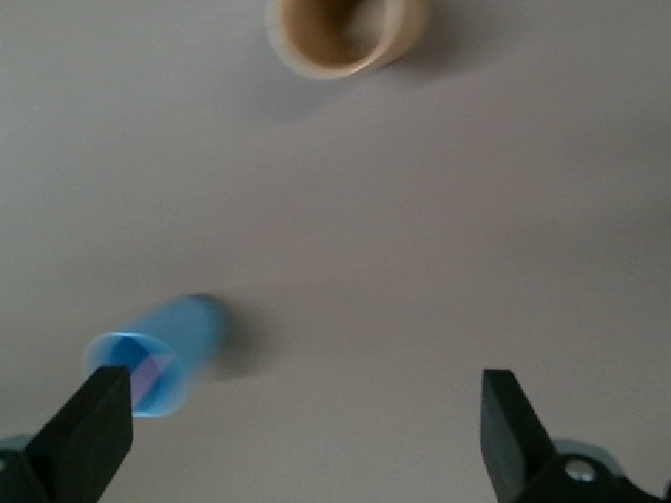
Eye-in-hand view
Operator: To center the gripper on the blue cup at pixel <165, 347>, go left or right?
A. right B. left
Robot: B. left
Operator: find the forward offset of the blue cup at pixel <165, 347> from the fingertips along the approach axis
A. 31.9 cm B. 103.2 cm C. 57.3 cm
Robot: A. 31.9 cm
